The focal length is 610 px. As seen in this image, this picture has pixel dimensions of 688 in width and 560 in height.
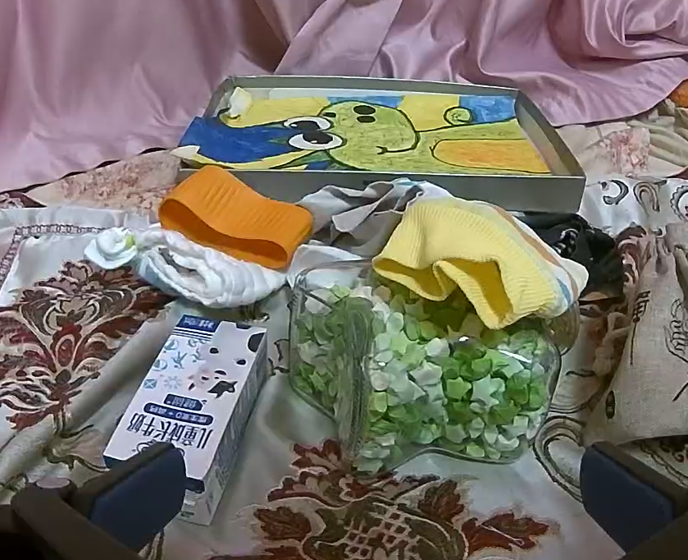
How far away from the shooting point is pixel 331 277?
335 mm

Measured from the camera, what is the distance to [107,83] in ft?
2.18

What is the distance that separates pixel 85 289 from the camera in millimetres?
416

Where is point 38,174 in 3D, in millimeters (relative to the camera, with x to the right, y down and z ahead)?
(-300, -104, 546)

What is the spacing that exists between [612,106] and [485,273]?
0.59 meters

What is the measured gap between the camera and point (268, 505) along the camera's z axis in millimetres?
281

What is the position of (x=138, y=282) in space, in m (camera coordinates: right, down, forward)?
(-0.146, 0.001, 0.423)

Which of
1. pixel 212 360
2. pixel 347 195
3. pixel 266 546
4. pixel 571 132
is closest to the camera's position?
pixel 266 546

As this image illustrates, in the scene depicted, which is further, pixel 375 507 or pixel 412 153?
pixel 412 153

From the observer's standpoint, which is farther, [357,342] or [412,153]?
[412,153]

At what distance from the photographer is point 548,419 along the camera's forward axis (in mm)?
329

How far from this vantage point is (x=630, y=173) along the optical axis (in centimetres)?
64.0

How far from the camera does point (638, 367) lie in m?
0.30

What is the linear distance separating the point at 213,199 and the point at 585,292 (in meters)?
0.27

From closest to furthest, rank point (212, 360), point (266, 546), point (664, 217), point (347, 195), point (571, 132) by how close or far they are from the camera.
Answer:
point (266, 546) → point (212, 360) → point (347, 195) → point (664, 217) → point (571, 132)

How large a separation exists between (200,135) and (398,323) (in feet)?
1.18

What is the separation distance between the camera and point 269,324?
0.38 metres

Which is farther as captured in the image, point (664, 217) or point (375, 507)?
point (664, 217)

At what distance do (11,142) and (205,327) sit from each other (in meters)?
0.42

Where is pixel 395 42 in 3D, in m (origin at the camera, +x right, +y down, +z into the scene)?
(0.065, -0.314, 0.772)

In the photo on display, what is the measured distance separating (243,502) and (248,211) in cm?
19.8

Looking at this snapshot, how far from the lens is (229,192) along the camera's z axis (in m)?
0.41

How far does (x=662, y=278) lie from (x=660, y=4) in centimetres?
63.8
